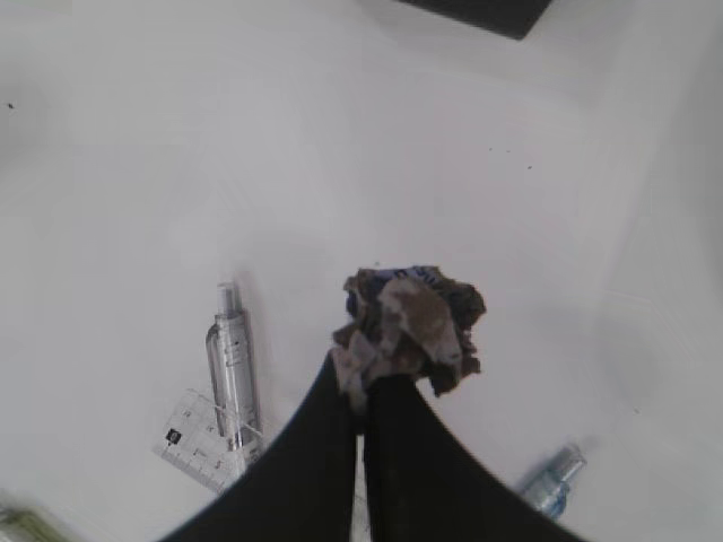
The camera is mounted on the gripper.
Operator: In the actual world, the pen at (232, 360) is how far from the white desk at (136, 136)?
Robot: 3.7 inches
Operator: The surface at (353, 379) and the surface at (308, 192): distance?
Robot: 4.8 inches
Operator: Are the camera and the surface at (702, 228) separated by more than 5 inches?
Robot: yep
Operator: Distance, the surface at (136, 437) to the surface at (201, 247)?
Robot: 3.3 inches
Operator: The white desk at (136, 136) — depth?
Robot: 8.4 inches
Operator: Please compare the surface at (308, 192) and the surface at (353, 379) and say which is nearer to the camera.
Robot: the surface at (353, 379)
